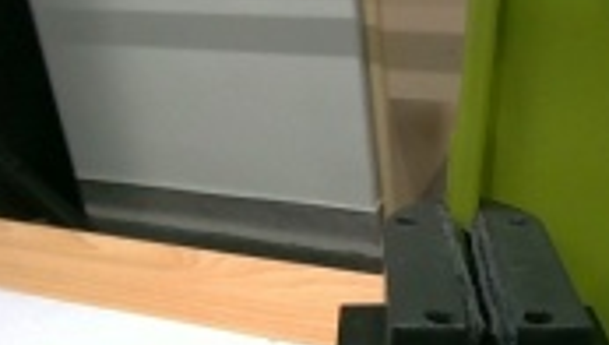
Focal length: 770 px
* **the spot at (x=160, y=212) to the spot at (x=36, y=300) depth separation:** 1.38 meters
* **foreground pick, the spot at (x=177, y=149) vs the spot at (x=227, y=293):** the spot at (x=227, y=293)
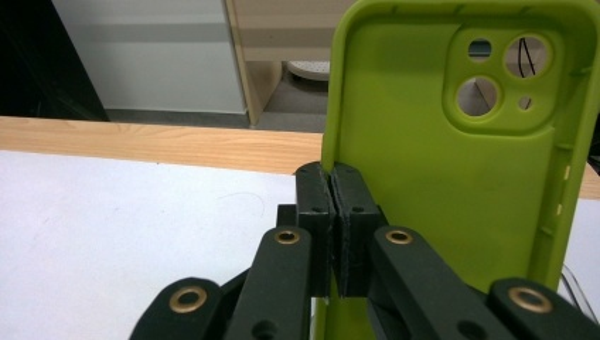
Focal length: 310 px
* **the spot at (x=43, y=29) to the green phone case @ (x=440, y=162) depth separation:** 1.01 meters
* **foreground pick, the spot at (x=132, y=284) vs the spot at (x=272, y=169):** the spot at (x=132, y=284)
